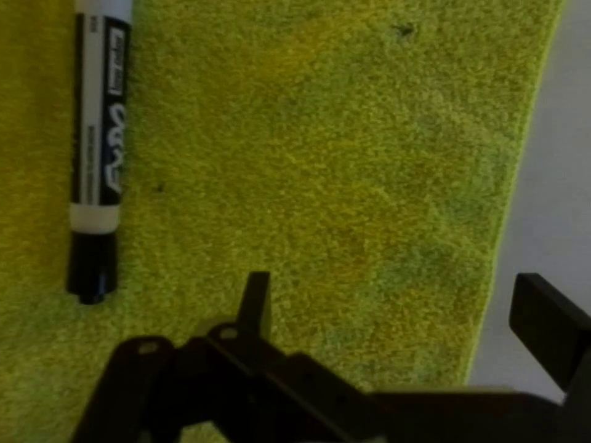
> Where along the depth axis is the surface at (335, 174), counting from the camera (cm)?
17.6
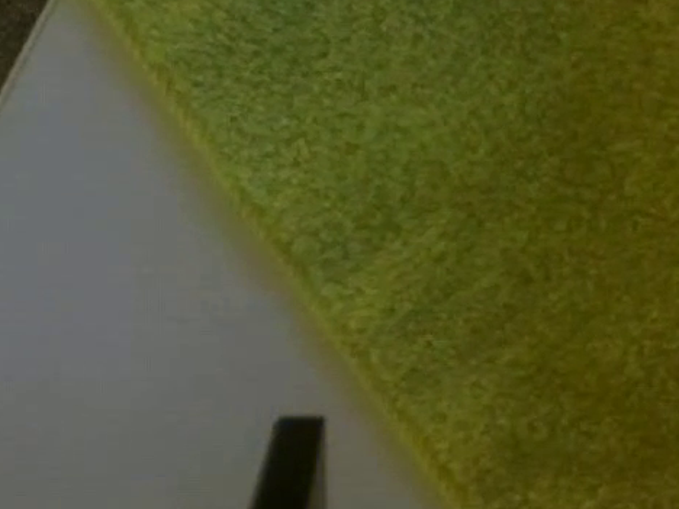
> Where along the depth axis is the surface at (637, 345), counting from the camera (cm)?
21.6
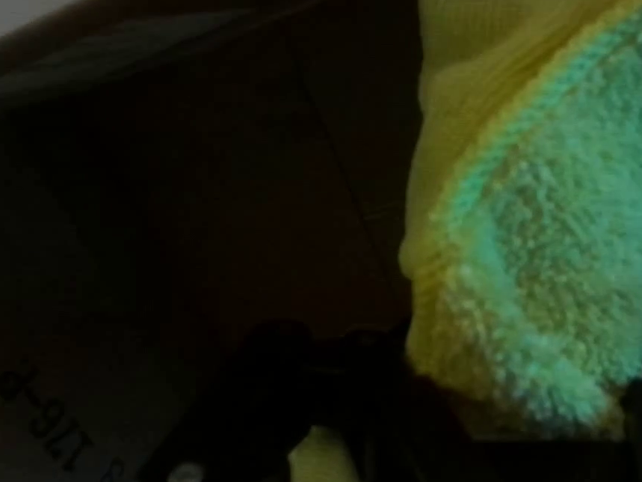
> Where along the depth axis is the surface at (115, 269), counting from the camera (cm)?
39.8
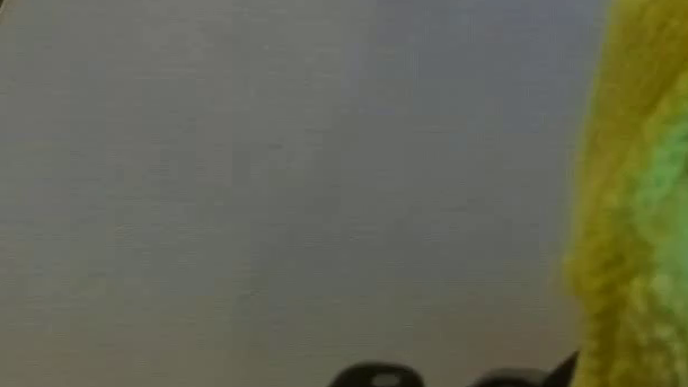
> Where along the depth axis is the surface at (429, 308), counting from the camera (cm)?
41.0
